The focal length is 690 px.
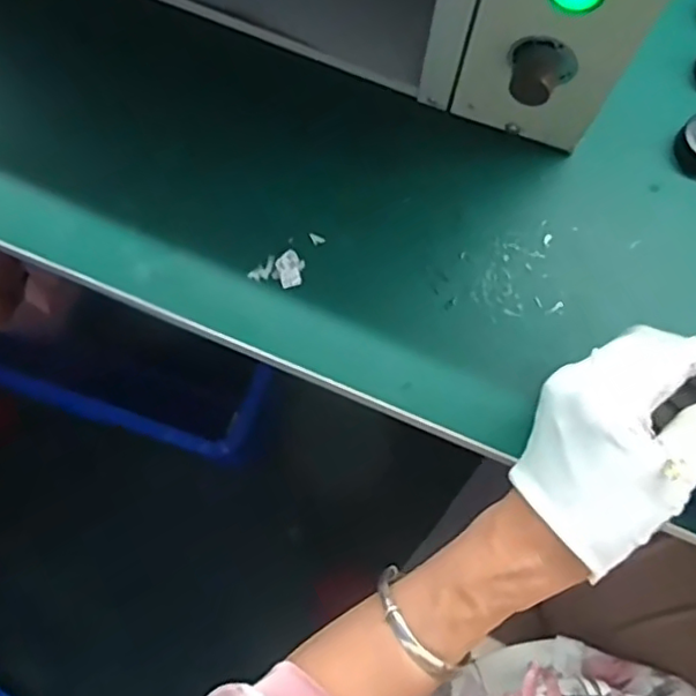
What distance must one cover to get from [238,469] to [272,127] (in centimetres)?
69.9

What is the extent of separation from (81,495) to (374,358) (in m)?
0.754

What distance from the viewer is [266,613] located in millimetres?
1072

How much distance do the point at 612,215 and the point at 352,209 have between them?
0.165 meters

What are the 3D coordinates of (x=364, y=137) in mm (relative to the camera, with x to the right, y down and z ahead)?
(10, -138, 443)

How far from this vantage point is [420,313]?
0.420 m

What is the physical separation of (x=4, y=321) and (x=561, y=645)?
0.801m

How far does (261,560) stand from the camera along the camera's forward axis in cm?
107.2

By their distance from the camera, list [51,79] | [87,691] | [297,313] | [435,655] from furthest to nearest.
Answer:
[87,691]
[51,79]
[297,313]
[435,655]

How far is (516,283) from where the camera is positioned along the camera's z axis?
428 mm

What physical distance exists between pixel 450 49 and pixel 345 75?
85 millimetres

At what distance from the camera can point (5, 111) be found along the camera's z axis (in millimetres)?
445

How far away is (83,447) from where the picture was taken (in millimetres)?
1003

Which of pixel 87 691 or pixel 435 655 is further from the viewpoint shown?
pixel 87 691

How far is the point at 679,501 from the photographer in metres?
0.330

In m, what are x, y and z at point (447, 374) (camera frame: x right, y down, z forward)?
(0.058, 0.014, 0.409)

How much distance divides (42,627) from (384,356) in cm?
84.9

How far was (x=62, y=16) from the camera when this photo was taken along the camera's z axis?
0.468m

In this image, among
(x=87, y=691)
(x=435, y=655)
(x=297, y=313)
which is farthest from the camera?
(x=87, y=691)

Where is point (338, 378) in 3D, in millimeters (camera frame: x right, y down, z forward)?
(-6, 16, 408)

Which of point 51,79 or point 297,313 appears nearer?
point 297,313

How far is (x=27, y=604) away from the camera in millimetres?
1004

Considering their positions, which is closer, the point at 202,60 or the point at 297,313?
the point at 297,313
